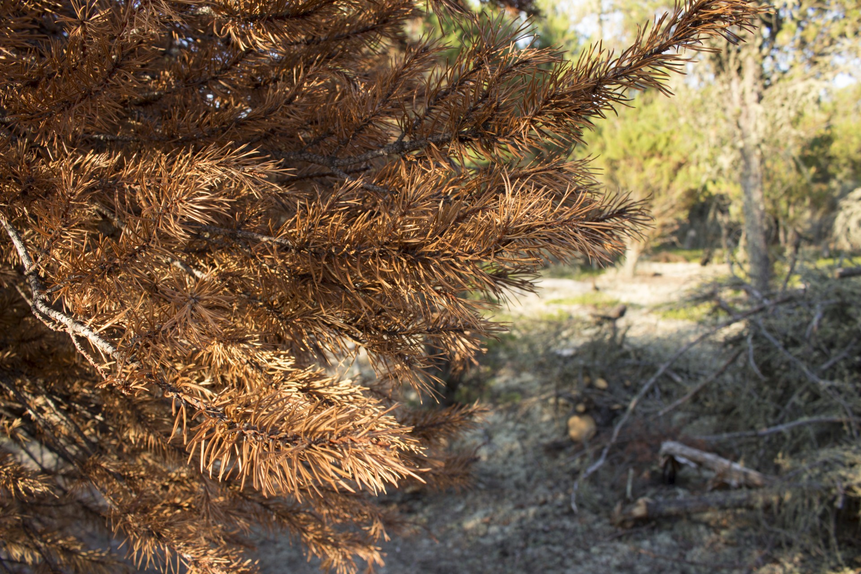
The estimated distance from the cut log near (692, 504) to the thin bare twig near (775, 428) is 0.63 m.
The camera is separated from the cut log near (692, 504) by 3.83 m.
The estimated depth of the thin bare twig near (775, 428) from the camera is 3.64 m.
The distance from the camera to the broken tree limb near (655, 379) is 4.02 m.
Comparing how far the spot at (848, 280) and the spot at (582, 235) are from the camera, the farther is the spot at (848, 280).
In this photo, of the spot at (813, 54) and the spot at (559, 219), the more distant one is the spot at (813, 54).
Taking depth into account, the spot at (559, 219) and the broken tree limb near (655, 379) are 2.71 m apart.
